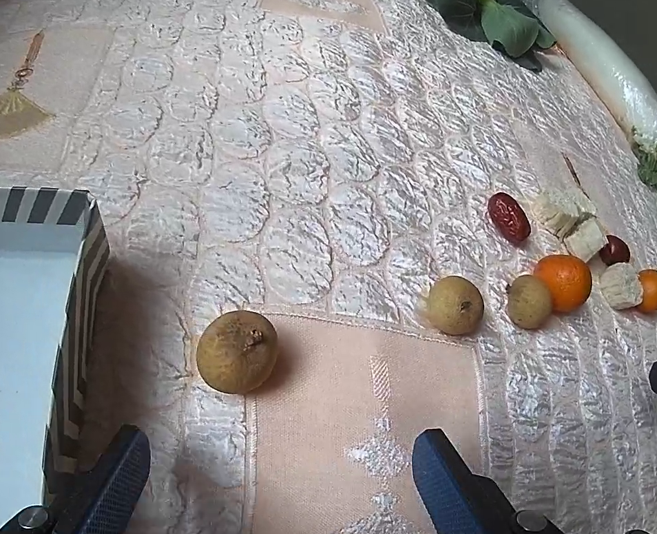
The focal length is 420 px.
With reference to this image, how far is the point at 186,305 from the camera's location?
0.150 meters

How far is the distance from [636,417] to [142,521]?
0.266m

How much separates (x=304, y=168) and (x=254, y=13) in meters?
0.164

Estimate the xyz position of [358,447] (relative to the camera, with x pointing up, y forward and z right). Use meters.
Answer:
(-0.064, 0.141, 0.012)

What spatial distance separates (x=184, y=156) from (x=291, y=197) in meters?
0.053

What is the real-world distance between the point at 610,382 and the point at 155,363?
235 millimetres

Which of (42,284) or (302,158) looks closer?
(42,284)

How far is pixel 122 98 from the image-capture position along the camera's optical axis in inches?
7.62

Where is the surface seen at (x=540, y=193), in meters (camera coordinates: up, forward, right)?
(0.053, 0.256, 0.141)

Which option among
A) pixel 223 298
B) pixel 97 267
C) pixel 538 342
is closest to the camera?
pixel 97 267

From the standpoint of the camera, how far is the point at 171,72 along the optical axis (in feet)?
0.702

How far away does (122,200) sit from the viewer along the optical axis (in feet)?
0.530

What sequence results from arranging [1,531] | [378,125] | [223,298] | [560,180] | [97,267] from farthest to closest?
1. [560,180]
2. [378,125]
3. [223,298]
4. [97,267]
5. [1,531]

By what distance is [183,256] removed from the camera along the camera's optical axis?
160 millimetres

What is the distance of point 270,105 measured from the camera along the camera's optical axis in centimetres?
21.7

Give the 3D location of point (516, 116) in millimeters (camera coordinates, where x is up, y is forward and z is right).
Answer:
(122, 298, 149)

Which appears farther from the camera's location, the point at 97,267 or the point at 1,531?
the point at 97,267

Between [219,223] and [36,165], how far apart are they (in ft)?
0.315

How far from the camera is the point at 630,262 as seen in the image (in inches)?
10.27

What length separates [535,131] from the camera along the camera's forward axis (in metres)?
0.298

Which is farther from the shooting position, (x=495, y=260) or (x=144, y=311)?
(x=495, y=260)

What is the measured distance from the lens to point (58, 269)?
138 millimetres

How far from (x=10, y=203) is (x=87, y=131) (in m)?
0.076
